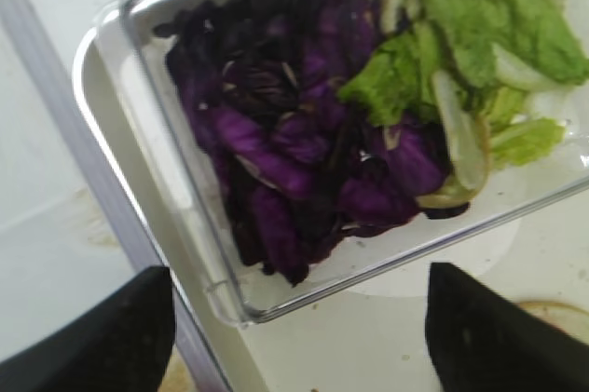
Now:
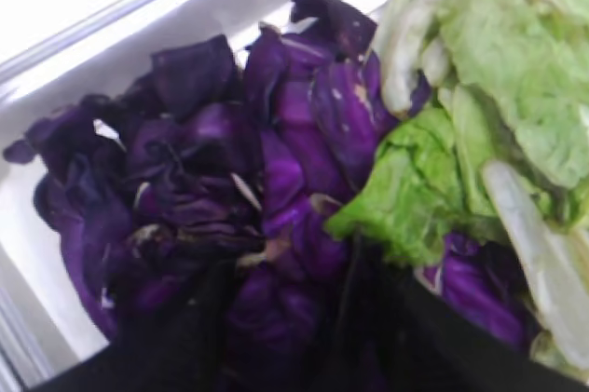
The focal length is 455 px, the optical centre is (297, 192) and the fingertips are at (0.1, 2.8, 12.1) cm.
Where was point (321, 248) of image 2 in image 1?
[331, 111]
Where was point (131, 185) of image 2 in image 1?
[222, 61]
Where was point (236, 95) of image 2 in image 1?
[292, 12]
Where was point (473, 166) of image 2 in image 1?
[427, 72]
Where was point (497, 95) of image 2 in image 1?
[445, 27]
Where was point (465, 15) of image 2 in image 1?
out of view
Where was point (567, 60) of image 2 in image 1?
[490, 13]
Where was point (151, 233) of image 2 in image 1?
[233, 89]
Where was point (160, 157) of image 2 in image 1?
[243, 45]
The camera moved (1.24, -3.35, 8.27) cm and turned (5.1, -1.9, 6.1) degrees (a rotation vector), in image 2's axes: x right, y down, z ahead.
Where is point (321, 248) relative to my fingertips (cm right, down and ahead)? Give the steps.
Same point in image 1: (331, 111)
Lens distortion: small
Without the rotation = (331, 111) rotated by (-5.1, 1.9, -6.1) degrees = (339, 148)
Disparity in y = 148 − 248 = -100 px
Pixels from centre = 148 − 192 = -44 px
Depth = (focal length × move down − pixels from centre × move ahead) ÷ disparity = (455 × (-3.35) − (-44) × 8.27) ÷ (-100) = (-1524.25 − (-363.88)) ÷ (-100) = -1160.37 ÷ (-100) = 11.6 cm
Right of the camera = (x − centre x) × depth ÷ focal length = (321 − 297) × 11.6 ÷ 455 = 0.6 cm
Down from the camera = (y − centre y) × depth ÷ focal length = (248 − 192) × 11.6 ÷ 455 = 1.4 cm
Offset = (right, down, depth) − fingertips = (0.6, 1.4, 11.6) − (0.1, 2.8, 12.1) = (0.5, -1.4, -0.5) cm
Between the fingers? maybe
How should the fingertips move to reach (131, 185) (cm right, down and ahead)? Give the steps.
Same point in image 1: (222, 61)
Lens distortion: small
Without the rotation = (222, 61) rotated by (-5.1, 1.9, -6.1) degrees = (228, 112)
Disparity in x = 228 − 131 = 97 px
Pixels from centre = 228 − 297 = -69 px
Depth = (focal length × move right − pixels from centre × move ahead) ÷ disparity = (455 × 1.24 − (-69) × 8.27) ÷ 97 = (564.2 − (-570.63)) ÷ 97 = 1134.83 ÷ 97 = 11.7 cm
Right of the camera = (x − centre x) × depth ÷ focal length = (131 − 297) × 11.7 ÷ 455 = -4.3 cm
Down from the camera = (y − centre y) × depth ÷ focal length = (185 − 192) × 11.7 ÷ 455 = -0.2 cm
Offset = (right, down, depth) − fingertips = (-4.3, -0.2, 11.7) − (0.1, 2.8, 12.1) = (-4.4, -3.0, -0.4) cm
Between the fingers? no
